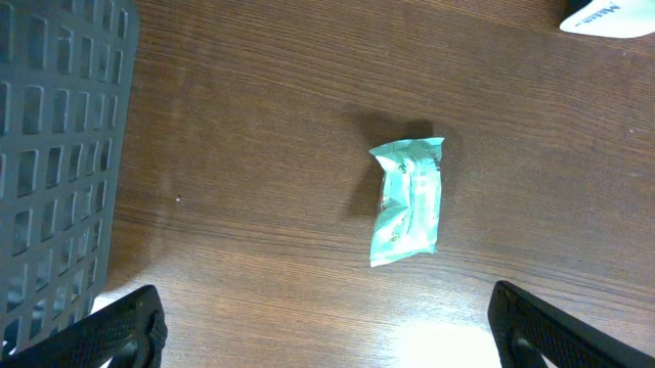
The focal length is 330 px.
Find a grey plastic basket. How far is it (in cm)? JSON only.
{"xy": [67, 37], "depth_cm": 21.1}
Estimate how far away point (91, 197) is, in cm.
28.9
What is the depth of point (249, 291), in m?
0.363
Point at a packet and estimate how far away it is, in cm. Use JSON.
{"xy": [407, 157], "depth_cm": 29.7}
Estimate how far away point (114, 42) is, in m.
0.274
